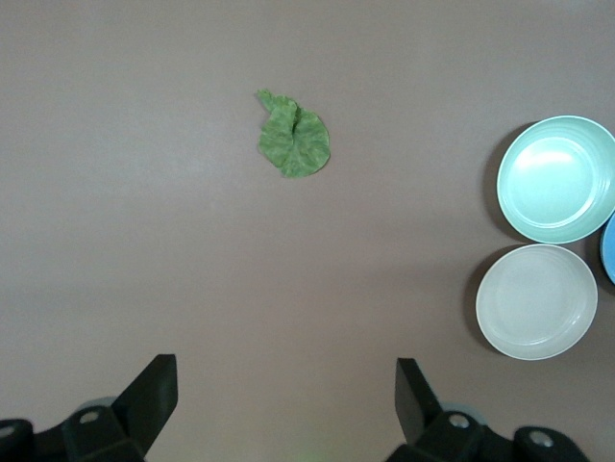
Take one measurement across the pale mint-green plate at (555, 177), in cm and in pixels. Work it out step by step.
Actual size ≈ 19.6 cm
Opposite edges: (555, 116), (555, 243)
Apparent size = 243 − 116 = 127 px
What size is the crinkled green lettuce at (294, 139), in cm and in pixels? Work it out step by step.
Actual size ≈ 11.8 cm
Opposite edges: (293, 100), (295, 177)
Apparent size = √((295 − 293)² + (177 − 100)²) = 77 px
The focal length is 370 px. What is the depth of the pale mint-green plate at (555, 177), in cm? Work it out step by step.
Distance from the camera = focal length × actual size / apparent size = 370 × 19.6 / 127 = 57.1 cm
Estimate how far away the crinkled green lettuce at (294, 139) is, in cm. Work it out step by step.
Distance from the camera = focal length × actual size / apparent size = 370 × 11.8 / 77 = 56.7 cm
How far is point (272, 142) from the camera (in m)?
0.593
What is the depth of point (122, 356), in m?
0.654
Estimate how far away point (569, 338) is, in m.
0.621
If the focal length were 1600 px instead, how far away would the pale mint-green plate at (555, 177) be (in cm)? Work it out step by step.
Distance from the camera = focal length × actual size / apparent size = 1600 × 19.6 / 127 = 246.9 cm
